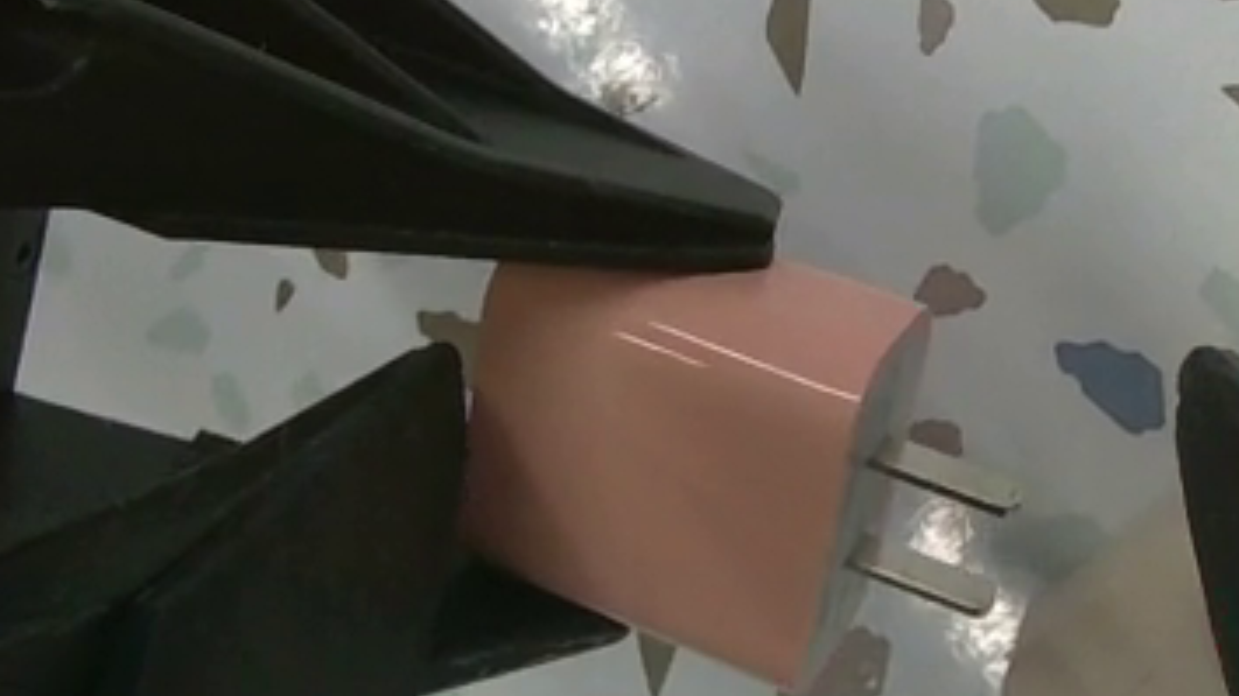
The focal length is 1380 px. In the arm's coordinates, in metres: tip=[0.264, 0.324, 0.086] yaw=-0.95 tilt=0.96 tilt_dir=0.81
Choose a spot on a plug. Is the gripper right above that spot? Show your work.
Plug: at (687, 449)
Spot straight below the gripper: (816, 382)
Offset right in the picture ≈ -0.010 m
Offset up in the picture ≈ -0.006 m
Picture right, in the arm's axes = (cos(yaw), sin(yaw)) = (cos(-0.95), sin(-0.95)) = (0.582, -0.813)
Picture up, in the arm's axes = (-sin(yaw), cos(yaw)) = (0.813, 0.582)
Move = offset right × picture right + offset up × picture up = -0.010 × (0.582, -0.813) + (-0.006) × (0.813, 0.582) = (-0.011, 0.005) m
Target = tip + move = (0.264, 0.324) + (-0.011, 0.005) = (0.253, 0.329) m
Distance to move = √((-0.011)² + 0.005²) = 0.012 m
Lined up (within 0.02 m)? 0.012 < 0.02, so yes
